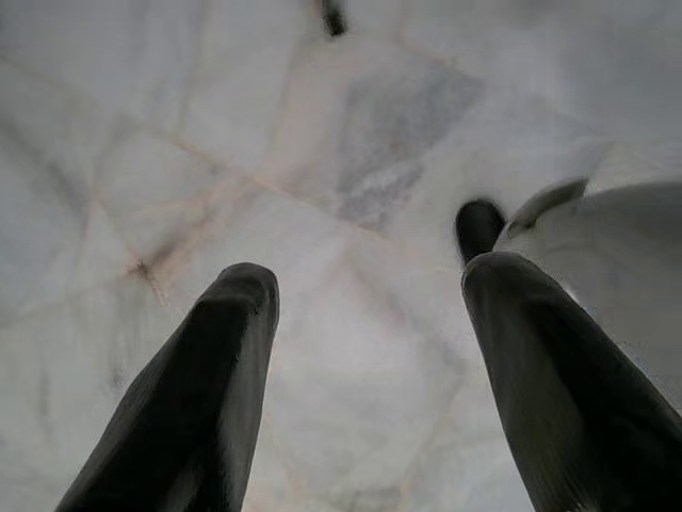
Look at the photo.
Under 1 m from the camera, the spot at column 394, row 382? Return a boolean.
True
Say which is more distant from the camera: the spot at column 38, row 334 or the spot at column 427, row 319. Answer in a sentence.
Of the spot at column 38, row 334 and the spot at column 427, row 319, the one farther from the camera is the spot at column 38, row 334.
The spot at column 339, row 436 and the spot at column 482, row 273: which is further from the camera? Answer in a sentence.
Comparing the spot at column 482, row 273 and the spot at column 339, row 436, the more distant object is the spot at column 339, row 436.
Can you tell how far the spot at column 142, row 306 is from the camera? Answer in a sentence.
The range from the camera to the spot at column 142, row 306 is 0.712 m.
